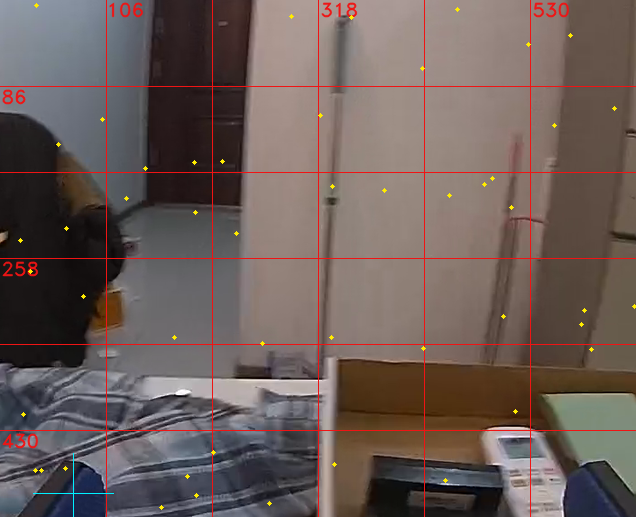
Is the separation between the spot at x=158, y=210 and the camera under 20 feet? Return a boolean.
True
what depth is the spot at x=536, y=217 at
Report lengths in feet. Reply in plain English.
The spot at x=536, y=217 lies at roughly 5.4 feet from the camera.
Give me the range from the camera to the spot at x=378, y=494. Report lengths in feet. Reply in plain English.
Judging by eye, the spot at x=378, y=494 is 0.8 feet from the camera.
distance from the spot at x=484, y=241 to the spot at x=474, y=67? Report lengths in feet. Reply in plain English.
distance from the spot at x=484, y=241 to the spot at x=474, y=67 is roughly 1.8 feet
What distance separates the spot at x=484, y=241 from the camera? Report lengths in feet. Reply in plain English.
The spot at x=484, y=241 sits 5.5 feet from the camera.
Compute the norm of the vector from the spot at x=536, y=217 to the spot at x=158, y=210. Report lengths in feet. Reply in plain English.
A string stretched from the spot at x=536, y=217 to the spot at x=158, y=210 would measure 10.5 feet.
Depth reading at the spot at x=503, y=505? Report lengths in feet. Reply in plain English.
Measured from the camera, the spot at x=503, y=505 is 0.8 feet away.
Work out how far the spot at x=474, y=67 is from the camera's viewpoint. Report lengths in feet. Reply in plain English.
From the viewpoint of this photo, the spot at x=474, y=67 is 5.1 feet away.
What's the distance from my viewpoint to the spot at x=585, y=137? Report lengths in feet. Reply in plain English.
Seen from the camera, the spot at x=585, y=137 lies at a depth of 4.5 feet.
